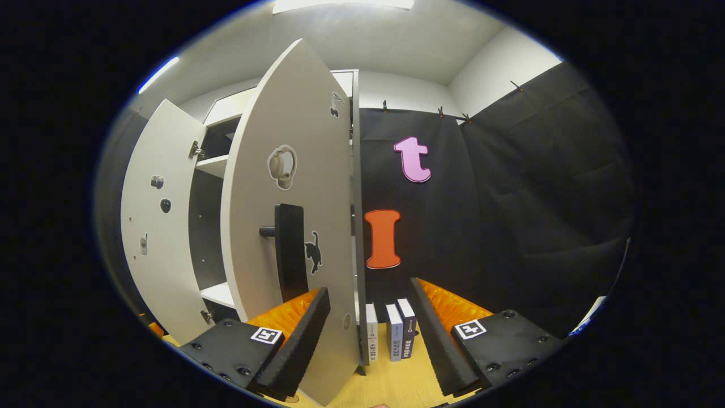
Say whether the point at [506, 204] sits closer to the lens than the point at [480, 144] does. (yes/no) yes
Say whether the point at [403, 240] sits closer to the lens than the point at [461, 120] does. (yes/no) yes
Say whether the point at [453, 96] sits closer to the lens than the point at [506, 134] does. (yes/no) no
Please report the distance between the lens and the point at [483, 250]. roughly 77.4 cm
